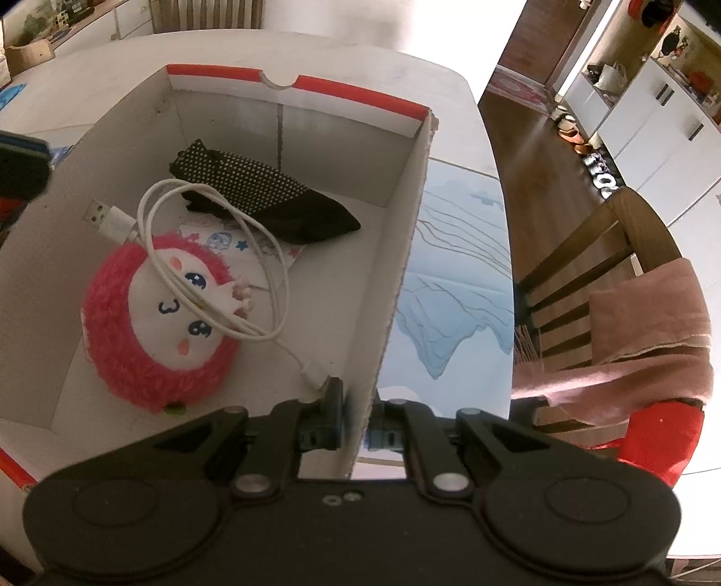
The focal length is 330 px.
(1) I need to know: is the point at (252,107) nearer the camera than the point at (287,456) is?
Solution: No.
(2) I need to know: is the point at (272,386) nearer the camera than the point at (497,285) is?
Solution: Yes.
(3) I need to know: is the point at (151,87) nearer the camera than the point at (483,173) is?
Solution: Yes.
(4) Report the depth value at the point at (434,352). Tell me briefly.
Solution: Its depth is about 23.7 cm.
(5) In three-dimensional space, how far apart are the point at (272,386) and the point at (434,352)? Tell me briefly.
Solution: Roughly 11.5 cm in a straight line.
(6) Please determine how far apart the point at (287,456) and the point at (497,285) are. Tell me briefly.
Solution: ~25.1 cm
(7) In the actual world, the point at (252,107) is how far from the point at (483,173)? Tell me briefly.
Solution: ~24.7 cm
